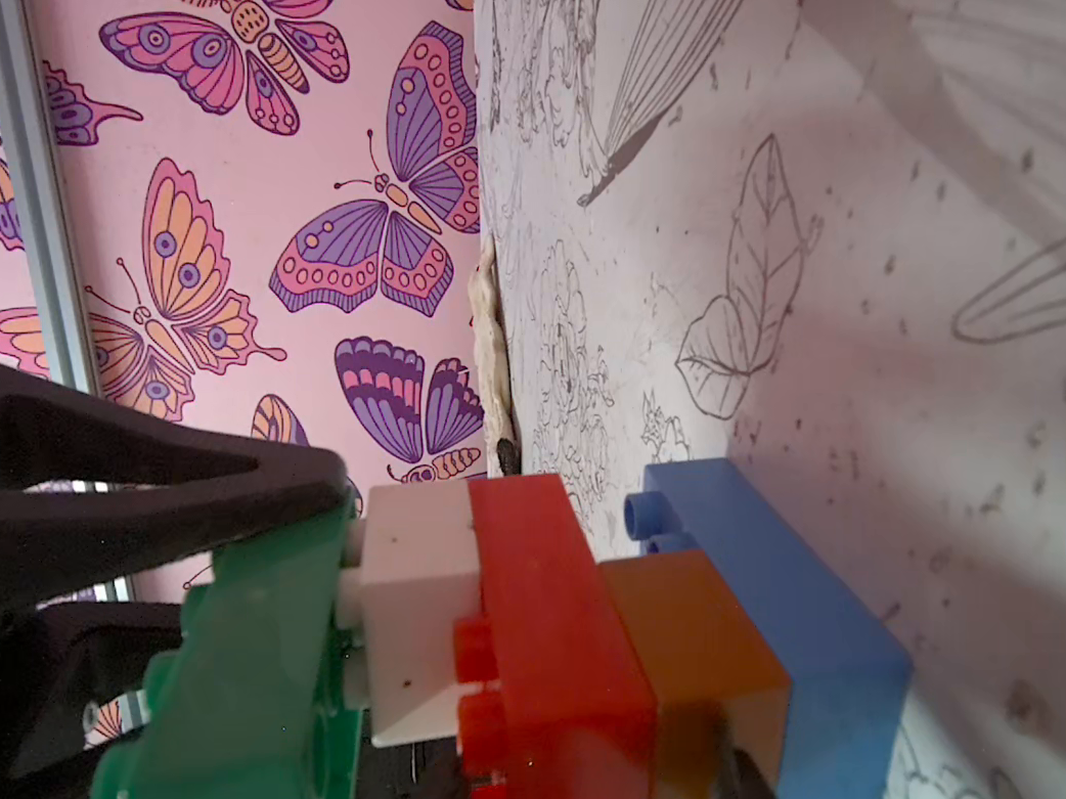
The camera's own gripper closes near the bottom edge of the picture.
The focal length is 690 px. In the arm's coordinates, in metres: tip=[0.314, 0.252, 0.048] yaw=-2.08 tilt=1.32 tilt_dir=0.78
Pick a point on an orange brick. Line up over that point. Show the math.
Orange brick: at (712, 668)
Going straight down, the gripper lands at: (594, 796)
Gap right in the picture ≈ 0.000 m
Gap up in the picture ≈ 0.016 m
Picture right, in the arm's axes = (cos(yaw), sin(yaw)) = (cos(-2.08), sin(-2.08)) = (-0.487, -0.873)
Picture up, in the arm's axes = (-sin(yaw), cos(yaw)) = (0.873, -0.487)
Move = gap right · picture right + gap up · picture up = 0.000 · (-0.487, -0.873) + 0.016 · (0.873, -0.487) = (0.014, -0.008) m
New position = tip + move = (0.314, 0.252) + (0.014, -0.008) = (0.328, 0.244) m
Distance to move = √(0.014² + (-0.008)²) = 0.016 m
Lined up before the move (within 0.02 m)? 0.016 < 0.02, so yes
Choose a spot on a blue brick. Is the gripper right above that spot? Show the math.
Blue brick: at (699, 506)
Going straight down, the gripper lands at: (594, 796)
Gap right in the picture ≈ -0.039 m, ignoring height (the point only appears right of the landing spot because of the viewpoint)
Gap up in the picture ≈ 0.024 m
Picture right, in the arm's axes = (cos(yaw), sin(yaw)) = (cos(-2.08), sin(-2.08)) = (-0.487, -0.873)
Picture up, in the arm's axes = (-sin(yaw), cos(yaw)) = (0.873, -0.487)
Move = gap right · picture right + gap up · picture up = -0.039 · (-0.487, -0.873) + 0.024 · (0.873, -0.487) = (0.040, 0.022) m
New position = tip + move = (0.314, 0.252) + (0.040, 0.022) = (0.354, 0.274) m
Distance to move = √(0.040² + 0.022²) = 0.046 m
Lined up (within 0.02 m)? 0.046 ≥ 0.02, so no
